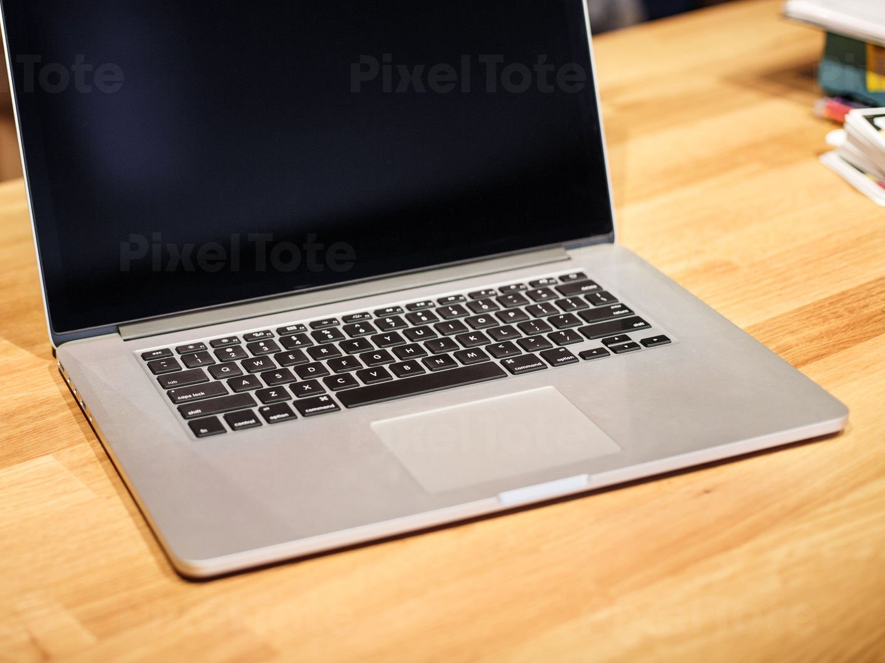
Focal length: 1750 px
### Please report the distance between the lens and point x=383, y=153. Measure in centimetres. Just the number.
101.0

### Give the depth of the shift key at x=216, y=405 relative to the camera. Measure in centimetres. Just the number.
89.3

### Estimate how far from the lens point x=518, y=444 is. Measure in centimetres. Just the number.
86.7

